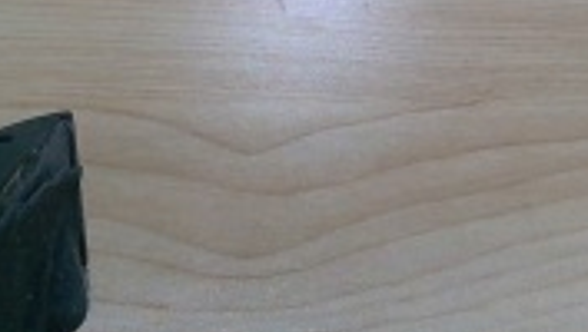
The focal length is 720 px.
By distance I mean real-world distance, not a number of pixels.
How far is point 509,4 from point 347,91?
0.065 metres

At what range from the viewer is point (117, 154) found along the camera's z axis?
5.63 inches

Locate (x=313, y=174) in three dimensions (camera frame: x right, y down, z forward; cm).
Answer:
(0.4, 0.2, 14.9)

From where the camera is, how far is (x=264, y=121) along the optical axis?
0.156m

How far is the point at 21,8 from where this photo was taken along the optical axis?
0.538 feet

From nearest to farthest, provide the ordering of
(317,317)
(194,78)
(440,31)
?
(317,317)
(194,78)
(440,31)

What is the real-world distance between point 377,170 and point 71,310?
0.078 meters

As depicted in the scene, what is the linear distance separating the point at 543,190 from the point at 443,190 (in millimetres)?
24

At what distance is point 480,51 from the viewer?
184mm

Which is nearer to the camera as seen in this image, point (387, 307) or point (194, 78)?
point (387, 307)

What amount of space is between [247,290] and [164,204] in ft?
0.077

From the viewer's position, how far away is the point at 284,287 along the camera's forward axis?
0.431 ft

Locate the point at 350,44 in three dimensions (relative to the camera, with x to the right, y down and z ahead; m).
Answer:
(0.014, -0.030, 0.177)

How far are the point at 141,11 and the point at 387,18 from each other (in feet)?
0.205

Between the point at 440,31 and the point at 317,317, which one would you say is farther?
the point at 440,31

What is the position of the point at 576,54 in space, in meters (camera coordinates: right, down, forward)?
(0.076, -0.030, 0.191)

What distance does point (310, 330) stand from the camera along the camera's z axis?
0.417ft

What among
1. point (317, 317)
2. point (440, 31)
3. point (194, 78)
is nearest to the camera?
point (317, 317)

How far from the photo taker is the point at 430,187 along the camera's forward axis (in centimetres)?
15.2

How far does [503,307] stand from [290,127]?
5.7cm

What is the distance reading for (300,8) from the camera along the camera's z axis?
182mm

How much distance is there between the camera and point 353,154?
154 mm

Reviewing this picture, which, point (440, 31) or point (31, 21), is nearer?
point (31, 21)
